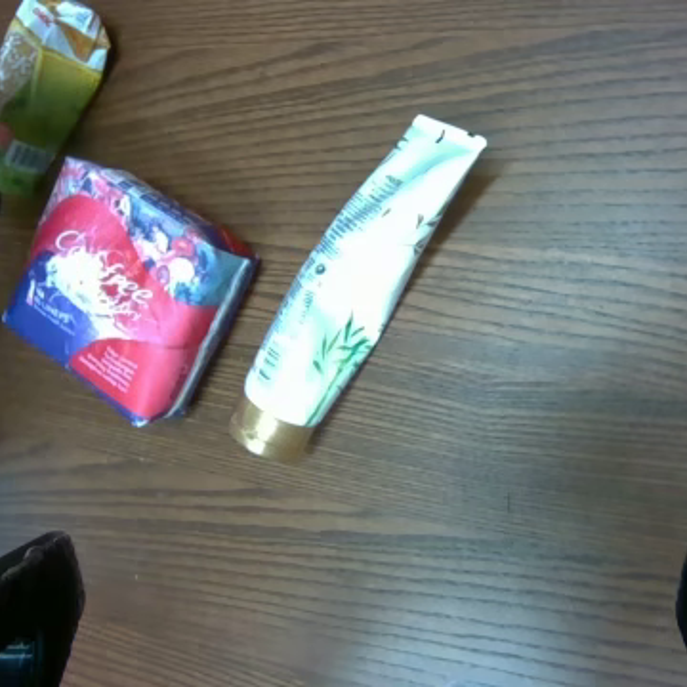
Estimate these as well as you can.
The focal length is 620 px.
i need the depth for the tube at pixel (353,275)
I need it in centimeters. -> around 33.4 centimeters
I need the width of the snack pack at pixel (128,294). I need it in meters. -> around 0.129 meters
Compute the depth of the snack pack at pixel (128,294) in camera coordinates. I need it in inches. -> around 14.0 inches
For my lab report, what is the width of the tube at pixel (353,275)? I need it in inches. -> around 2.1 inches
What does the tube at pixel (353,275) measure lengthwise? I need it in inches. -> around 8.1 inches
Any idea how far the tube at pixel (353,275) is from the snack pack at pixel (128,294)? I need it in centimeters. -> around 13.3 centimeters
